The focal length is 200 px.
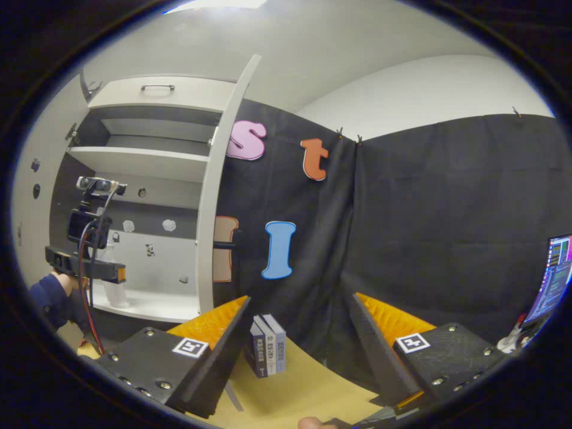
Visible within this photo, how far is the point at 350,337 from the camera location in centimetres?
78.9

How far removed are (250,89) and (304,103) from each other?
61.7cm

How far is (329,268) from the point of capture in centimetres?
91.0

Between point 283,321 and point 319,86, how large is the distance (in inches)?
84.61

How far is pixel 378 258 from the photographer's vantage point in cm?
77.2

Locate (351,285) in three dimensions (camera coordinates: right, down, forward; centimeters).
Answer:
(32.4, 40.3, 84.5)

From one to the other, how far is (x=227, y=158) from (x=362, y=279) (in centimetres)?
87.4

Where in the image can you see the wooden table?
(297, 387)

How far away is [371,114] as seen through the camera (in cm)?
109.0

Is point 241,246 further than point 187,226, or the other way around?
point 241,246

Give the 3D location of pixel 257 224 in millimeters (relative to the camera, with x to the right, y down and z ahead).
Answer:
(-122, 49, 791)

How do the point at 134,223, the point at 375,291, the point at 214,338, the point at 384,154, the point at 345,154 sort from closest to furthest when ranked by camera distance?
the point at 214,338, the point at 134,223, the point at 375,291, the point at 384,154, the point at 345,154

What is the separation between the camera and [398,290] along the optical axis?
64.8 centimetres

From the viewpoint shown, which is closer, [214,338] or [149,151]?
[214,338]

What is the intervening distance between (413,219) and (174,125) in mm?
981

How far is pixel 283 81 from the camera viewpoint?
1402 millimetres

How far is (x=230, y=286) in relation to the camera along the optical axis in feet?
2.397

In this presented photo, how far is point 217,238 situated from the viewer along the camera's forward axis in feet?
2.370
